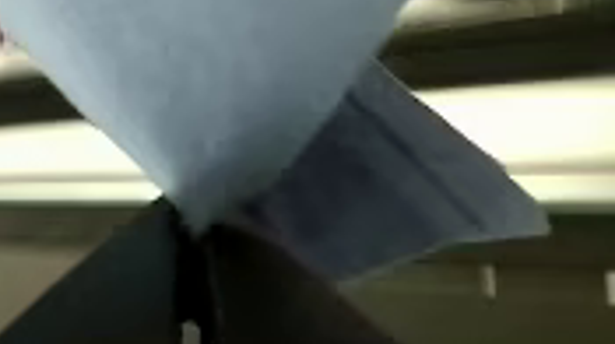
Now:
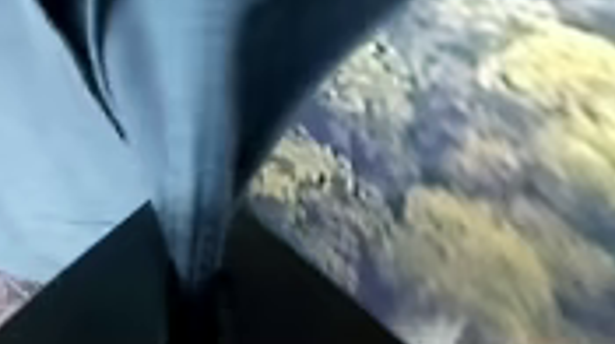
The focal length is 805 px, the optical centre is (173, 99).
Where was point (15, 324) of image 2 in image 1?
on the gripper
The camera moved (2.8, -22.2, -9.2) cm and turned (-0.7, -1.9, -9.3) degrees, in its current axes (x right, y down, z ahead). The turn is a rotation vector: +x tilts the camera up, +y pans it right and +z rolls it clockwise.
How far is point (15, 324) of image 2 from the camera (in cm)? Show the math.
Same point in image 1: it moves with the camera, so can't triangulate
Depth by eye ≈ 13.0 cm
